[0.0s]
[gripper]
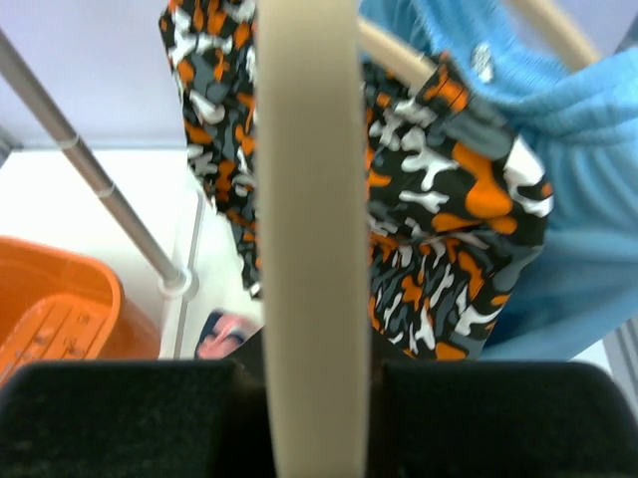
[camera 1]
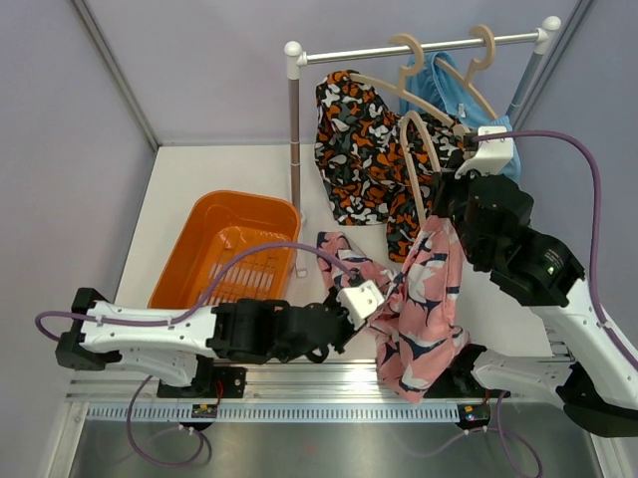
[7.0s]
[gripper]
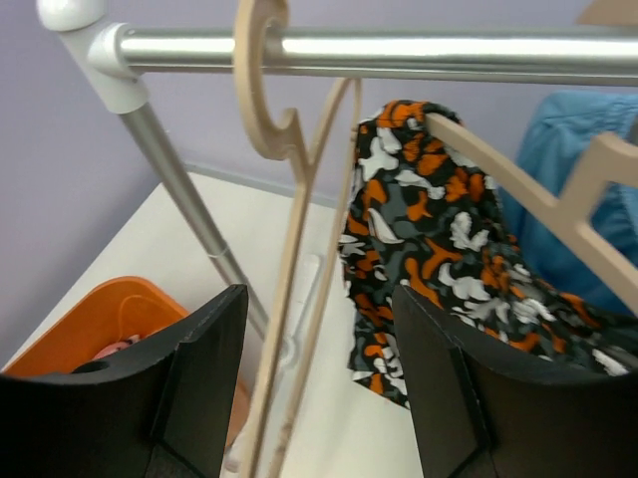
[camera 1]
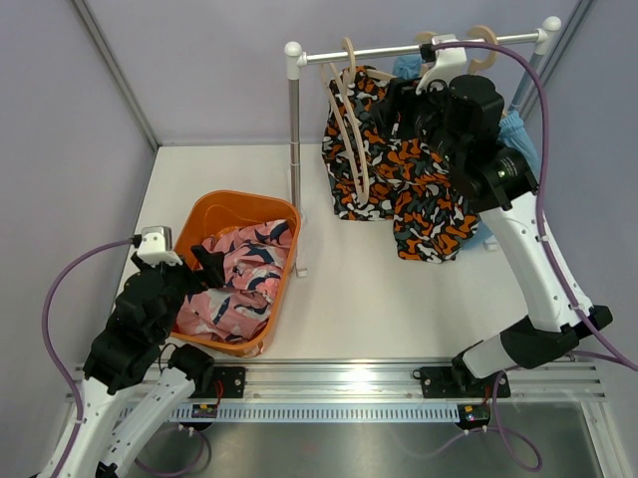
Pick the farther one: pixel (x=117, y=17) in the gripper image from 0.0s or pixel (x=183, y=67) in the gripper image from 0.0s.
Pixel (x=117, y=17) in the gripper image from 0.0s.
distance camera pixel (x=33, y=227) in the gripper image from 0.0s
71.8 cm.
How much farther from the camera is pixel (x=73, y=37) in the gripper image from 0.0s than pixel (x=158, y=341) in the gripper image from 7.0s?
53.9 cm.
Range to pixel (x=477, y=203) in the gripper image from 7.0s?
30.1 cm.
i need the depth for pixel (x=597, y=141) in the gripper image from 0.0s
22.0 cm.
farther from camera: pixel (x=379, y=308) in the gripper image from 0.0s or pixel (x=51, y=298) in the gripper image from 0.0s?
Pixel (x=51, y=298) in the gripper image from 0.0s.
